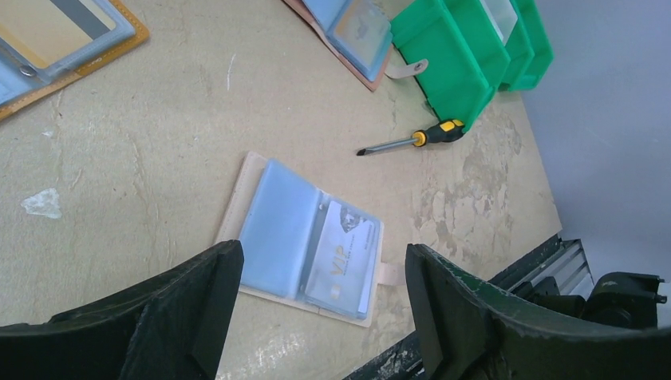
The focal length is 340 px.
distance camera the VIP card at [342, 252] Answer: Roughly 30.2 cm.
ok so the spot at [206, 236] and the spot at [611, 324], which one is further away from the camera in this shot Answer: The spot at [611, 324].
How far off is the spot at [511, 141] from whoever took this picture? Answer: Roughly 61.4 cm.
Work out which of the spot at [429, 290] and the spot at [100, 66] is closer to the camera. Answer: The spot at [429, 290].
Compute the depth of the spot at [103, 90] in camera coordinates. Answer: Roughly 22.4 cm.
